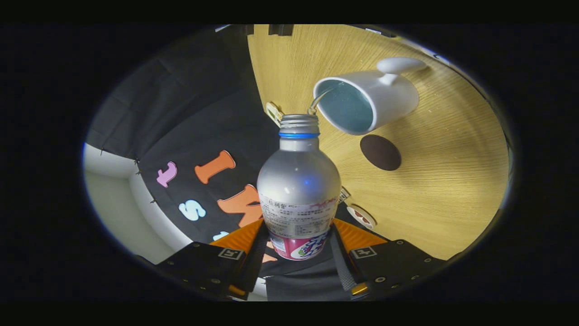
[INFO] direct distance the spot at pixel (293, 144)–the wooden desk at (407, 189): 0.228 meters
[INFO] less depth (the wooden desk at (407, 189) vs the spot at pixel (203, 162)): the wooden desk at (407, 189)
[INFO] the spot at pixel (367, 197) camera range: 0.365 meters
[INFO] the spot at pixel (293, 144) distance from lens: 0.091 meters
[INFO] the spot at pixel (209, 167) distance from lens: 0.749 meters
